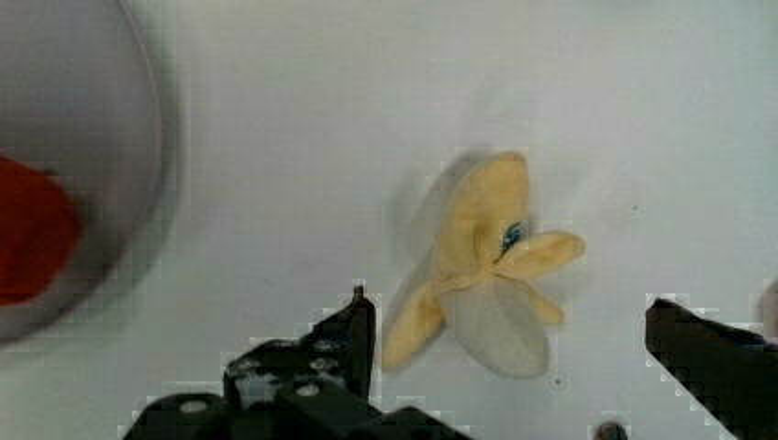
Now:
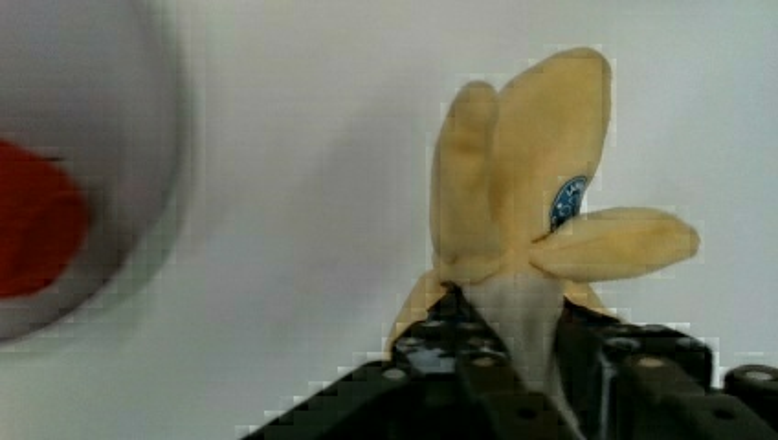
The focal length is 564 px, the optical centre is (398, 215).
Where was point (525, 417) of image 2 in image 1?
on the gripper
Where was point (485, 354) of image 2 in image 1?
on the gripper
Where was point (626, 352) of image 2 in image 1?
on the gripper
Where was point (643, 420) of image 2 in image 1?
on the gripper
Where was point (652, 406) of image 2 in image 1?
on the gripper
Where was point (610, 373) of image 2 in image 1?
on the gripper
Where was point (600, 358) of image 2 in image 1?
on the gripper
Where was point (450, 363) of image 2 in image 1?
on the gripper
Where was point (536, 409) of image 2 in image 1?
on the gripper
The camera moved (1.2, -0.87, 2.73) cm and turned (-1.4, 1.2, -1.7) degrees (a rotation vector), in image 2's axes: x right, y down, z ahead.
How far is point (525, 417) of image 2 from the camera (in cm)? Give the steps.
Same point in image 1: it moves with the camera, so can't triangulate
Depth: about 8.6 cm
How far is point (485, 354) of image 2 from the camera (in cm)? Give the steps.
Same point in image 1: it moves with the camera, so can't triangulate
Depth: about 12.0 cm
